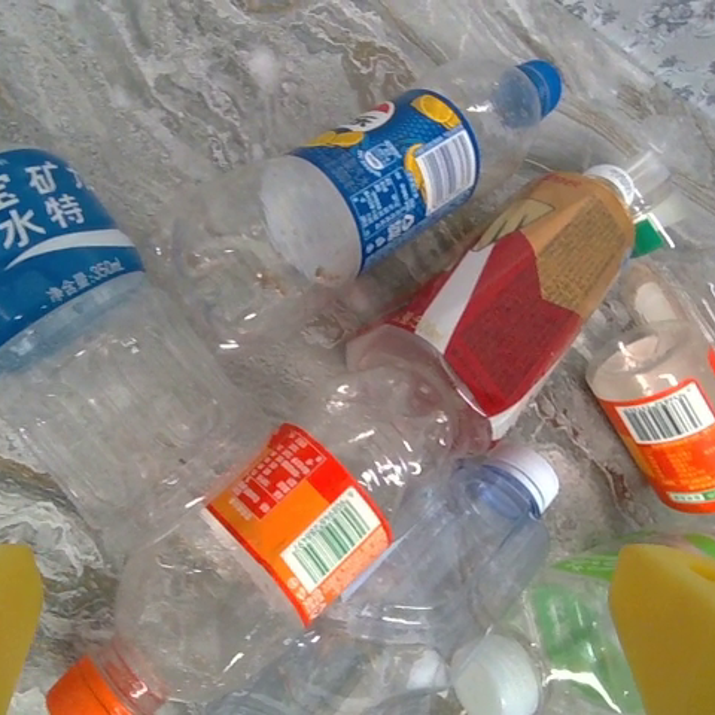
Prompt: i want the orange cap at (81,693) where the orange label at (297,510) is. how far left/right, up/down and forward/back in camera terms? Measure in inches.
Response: right by 2.5 inches, then up by 2.0 inches, then forward by 0.7 inches

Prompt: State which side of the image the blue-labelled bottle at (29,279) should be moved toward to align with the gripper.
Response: right

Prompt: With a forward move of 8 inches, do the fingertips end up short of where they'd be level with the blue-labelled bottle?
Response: no

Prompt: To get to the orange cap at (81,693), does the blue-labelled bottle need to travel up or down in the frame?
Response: down

